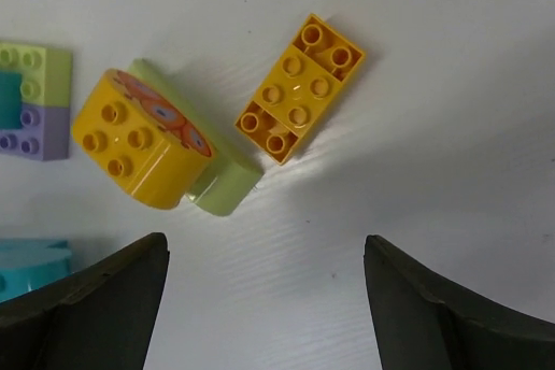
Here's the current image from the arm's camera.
[request] If a laser dot intended for the purple brick at pixel (42, 138) fell on the pale green lego at pixel (231, 175), would the dot be off to the left or right of where it should be? Format: JSON
[reply] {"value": "right"}
[request] Which is horizontally closer to the right edge of the image, the pale green lego at pixel (231, 175) or the purple brick at pixel (42, 138)? Format: JSON
[reply] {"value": "the pale green lego"}
